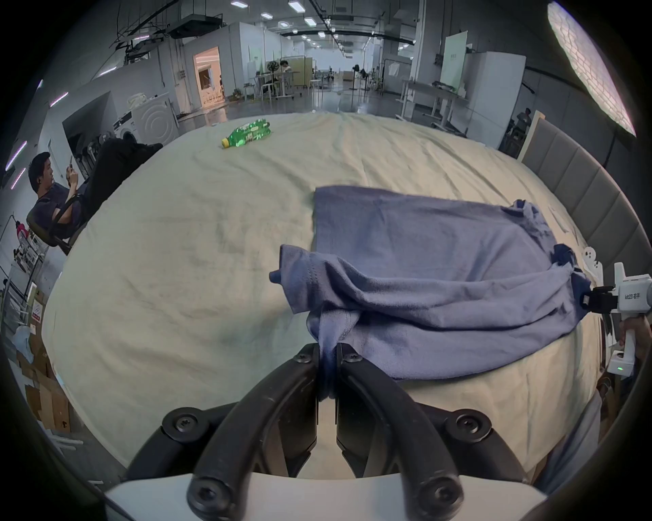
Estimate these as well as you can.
**Which is nearer to us in this shot, the surface at 246,122 or the surface at 235,304?**
Pretty sure it's the surface at 235,304.

**what is distance of the surface at 378,300 to the camera
Measure in cm.**
14.3 cm.

**From the viewpoint of this shot, is the surface at 177,146 under 36 cm away?**
No

**How much further from the camera does the surface at 344,182 appear to be than the surface at 333,318? Measure in cm.**
by 20.1 cm

**What's the as-the-crow-flies distance from the surface at 360,93 to the surface at 333,318? Measure in cm.**
My estimate is 616.6 cm.

**Judge whether the surface at 360,93 lies more than 900 cm away from the camera.**
No

